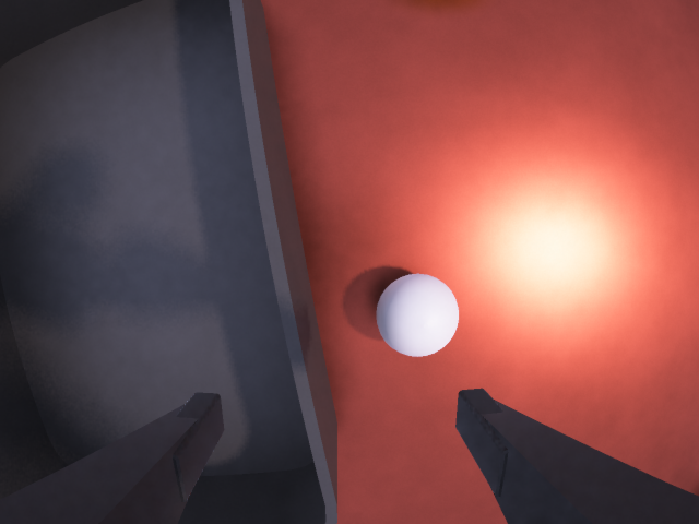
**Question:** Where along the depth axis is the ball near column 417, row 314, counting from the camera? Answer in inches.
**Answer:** 7.0 in

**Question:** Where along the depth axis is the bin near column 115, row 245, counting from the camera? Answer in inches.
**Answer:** 8.1 in

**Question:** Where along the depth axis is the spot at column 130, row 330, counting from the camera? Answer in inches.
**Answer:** 8.3 in

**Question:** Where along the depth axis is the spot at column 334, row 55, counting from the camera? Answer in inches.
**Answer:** 7.9 in

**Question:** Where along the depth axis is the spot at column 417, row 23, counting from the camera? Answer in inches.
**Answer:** 7.9 in

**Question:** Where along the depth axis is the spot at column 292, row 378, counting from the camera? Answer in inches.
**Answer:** 8.6 in

